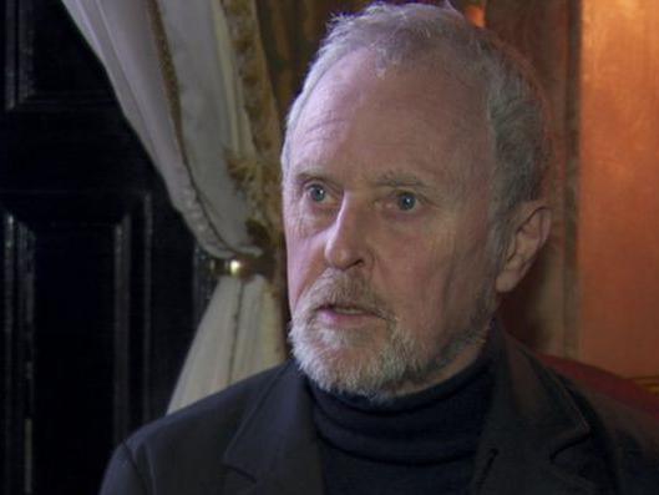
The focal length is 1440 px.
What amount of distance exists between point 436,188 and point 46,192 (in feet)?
5.09

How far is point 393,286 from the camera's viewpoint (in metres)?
1.80

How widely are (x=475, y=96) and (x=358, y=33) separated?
0.59 ft

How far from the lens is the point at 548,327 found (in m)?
3.53

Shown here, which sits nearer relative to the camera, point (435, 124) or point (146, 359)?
point (435, 124)

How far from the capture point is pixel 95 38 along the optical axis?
272 cm

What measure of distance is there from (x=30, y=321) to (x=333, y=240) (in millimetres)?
1571

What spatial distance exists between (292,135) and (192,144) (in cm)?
88

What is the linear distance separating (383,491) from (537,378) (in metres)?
0.30

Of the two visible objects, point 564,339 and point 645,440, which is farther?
point 564,339

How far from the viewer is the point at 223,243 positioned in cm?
285

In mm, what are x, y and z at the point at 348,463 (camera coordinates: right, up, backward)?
(25, -283, -1891)

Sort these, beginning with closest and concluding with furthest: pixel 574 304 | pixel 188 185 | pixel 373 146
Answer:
pixel 373 146
pixel 188 185
pixel 574 304

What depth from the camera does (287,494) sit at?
1835 mm

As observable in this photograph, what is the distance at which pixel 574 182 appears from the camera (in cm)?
351

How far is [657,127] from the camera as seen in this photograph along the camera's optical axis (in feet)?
12.2

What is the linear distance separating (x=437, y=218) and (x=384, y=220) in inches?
3.0

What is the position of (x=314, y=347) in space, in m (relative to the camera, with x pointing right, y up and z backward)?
(-0.02, -0.13, -1.81)

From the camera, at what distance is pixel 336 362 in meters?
1.79

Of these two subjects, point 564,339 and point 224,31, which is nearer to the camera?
point 224,31

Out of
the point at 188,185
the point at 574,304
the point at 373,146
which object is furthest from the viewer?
the point at 574,304

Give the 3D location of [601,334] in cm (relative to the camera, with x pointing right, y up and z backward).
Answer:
(68, -22, -360)

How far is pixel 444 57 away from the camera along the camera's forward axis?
6.18ft
